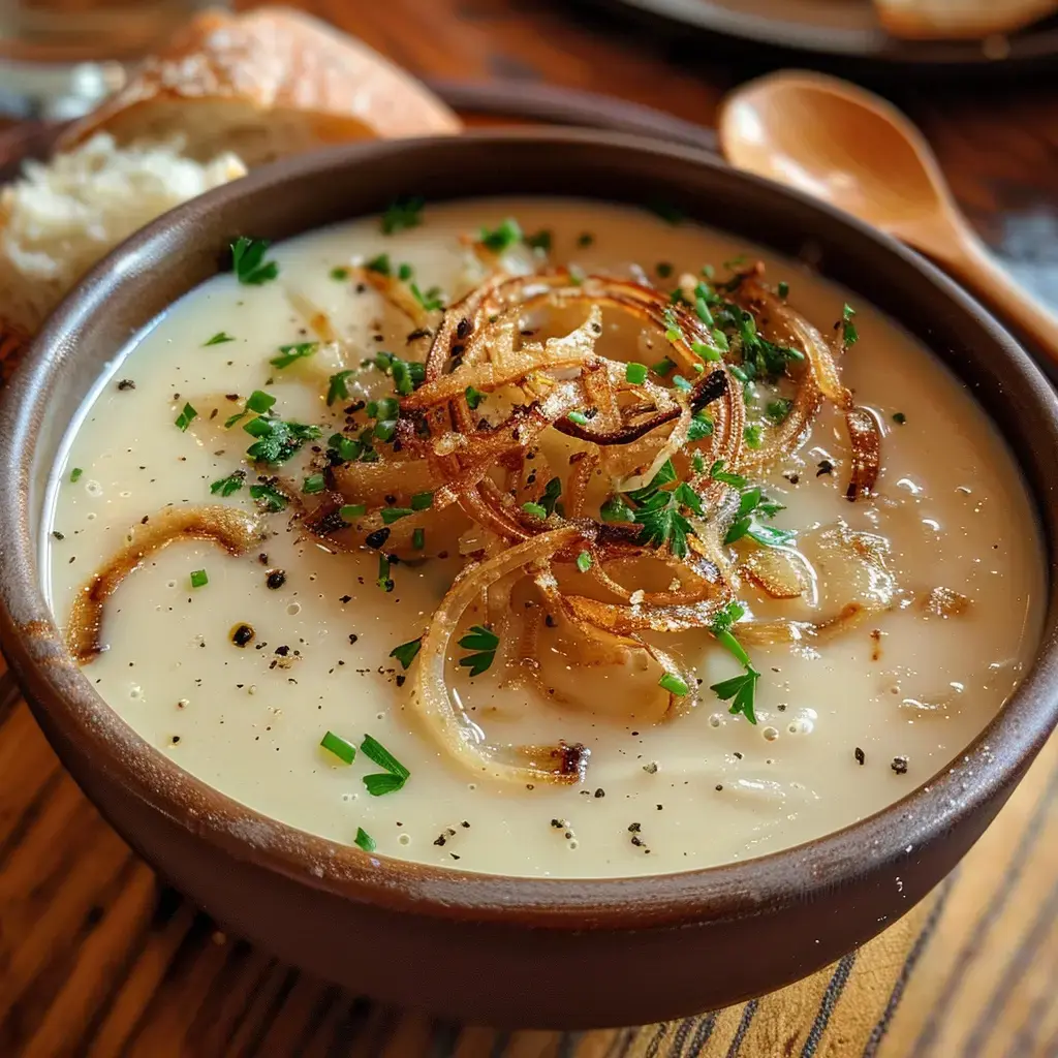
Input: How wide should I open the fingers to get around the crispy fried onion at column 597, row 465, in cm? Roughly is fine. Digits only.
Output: 7
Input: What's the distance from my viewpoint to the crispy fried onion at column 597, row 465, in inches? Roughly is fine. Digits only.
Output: 10
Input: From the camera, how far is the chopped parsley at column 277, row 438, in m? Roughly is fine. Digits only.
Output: 0.27
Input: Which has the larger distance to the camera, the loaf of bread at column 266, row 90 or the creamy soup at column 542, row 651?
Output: loaf of bread
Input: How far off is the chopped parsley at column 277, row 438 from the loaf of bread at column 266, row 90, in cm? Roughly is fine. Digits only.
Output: 11
